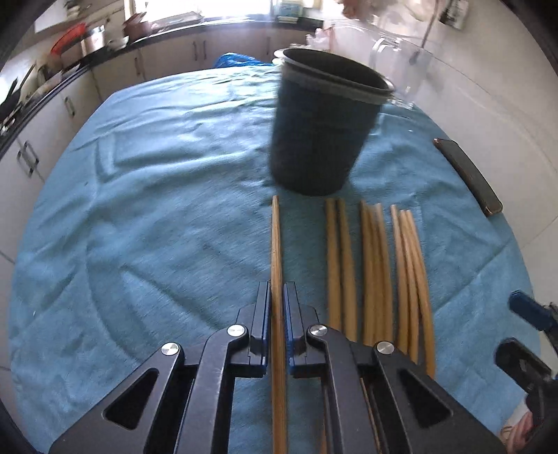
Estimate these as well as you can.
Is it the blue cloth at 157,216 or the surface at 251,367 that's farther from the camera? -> the blue cloth at 157,216
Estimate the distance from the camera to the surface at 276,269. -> 0.135m
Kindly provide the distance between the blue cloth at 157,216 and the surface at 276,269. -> 0.100m
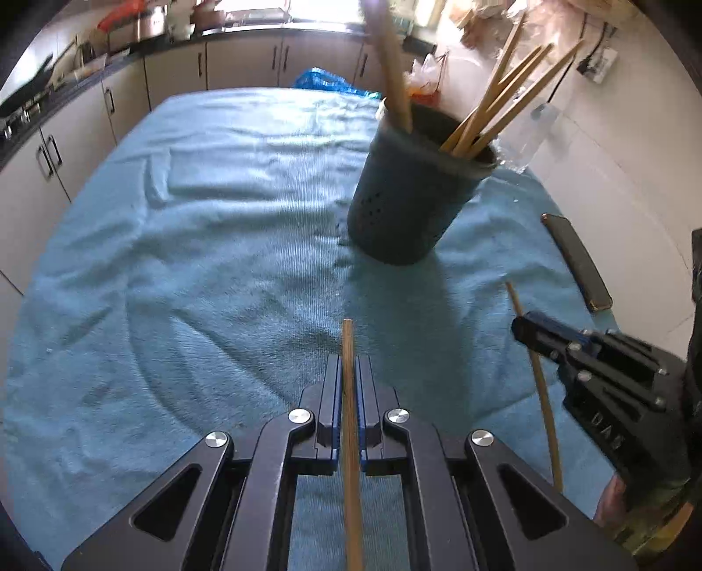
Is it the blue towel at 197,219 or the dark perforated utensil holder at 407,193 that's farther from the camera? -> the blue towel
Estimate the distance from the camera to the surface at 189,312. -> 0.148m
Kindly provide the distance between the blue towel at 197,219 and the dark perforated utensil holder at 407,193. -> 0.160m
